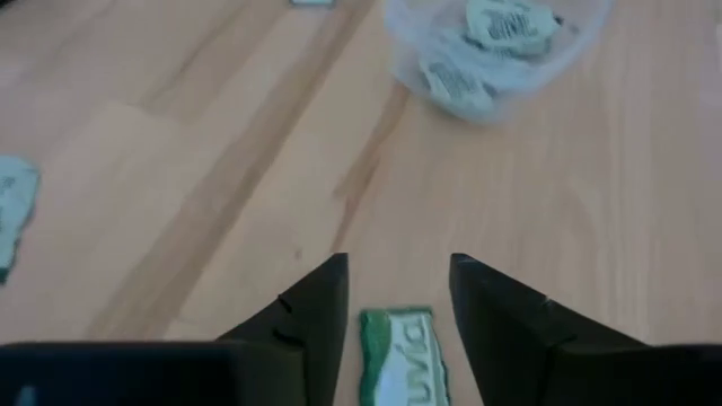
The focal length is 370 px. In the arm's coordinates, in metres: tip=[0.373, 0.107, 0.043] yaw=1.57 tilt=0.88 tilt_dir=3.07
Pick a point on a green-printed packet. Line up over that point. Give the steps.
Green-printed packet: pixel (404, 368)
Where the gripper would land: (378, 305)
Error right in the picture ≈ 0.008 m
Error up in the picture ≈ -0.024 m
Picture right, in the arm's axes = (cos(yaw), sin(yaw)) = (cos(1.57), sin(1.57)) = (0.001, 1.000)
Picture up, in the arm's axes = (-sin(yaw), cos(yaw)) = (-1.000, 0.001)
Move = error right × picture right + error up × picture up = 0.008 × (0.001, 1.000) + (-0.024) × (-1.000, 0.001) = (0.024, 0.008) m
Target = tip + move = (0.373, 0.107) + (0.024, 0.008) = (0.397, 0.115) m
Distance to move = √(0.024² + 0.008²) = 0.025 m
Already lined up (within 0.02 m)? 0.025 ≥ 0.02, so no
